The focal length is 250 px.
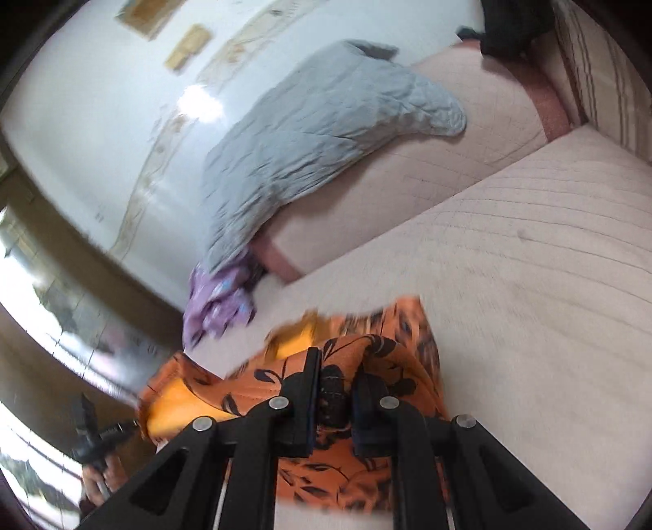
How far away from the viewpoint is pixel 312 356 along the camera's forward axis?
0.106 meters

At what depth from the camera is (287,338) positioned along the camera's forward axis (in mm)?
411

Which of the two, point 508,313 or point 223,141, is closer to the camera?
point 508,313

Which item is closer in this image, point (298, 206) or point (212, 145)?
point (298, 206)

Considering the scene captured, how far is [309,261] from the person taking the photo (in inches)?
21.81

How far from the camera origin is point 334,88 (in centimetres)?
31.2

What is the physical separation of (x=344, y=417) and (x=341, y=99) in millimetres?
403

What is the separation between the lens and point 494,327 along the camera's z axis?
222 millimetres

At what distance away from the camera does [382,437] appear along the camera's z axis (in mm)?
65

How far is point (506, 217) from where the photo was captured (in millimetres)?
283

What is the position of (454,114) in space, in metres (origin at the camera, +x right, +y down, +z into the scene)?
(0.198, -0.275, 0.292)

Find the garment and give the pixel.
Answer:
[366,468]

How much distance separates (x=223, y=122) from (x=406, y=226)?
621mm

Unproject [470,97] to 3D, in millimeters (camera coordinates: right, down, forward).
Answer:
(234, -317, 279)

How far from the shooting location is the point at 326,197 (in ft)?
1.468

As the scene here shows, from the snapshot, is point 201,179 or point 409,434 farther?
point 201,179

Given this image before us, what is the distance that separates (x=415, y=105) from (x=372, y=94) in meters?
0.067

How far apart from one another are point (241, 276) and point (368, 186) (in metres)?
0.374
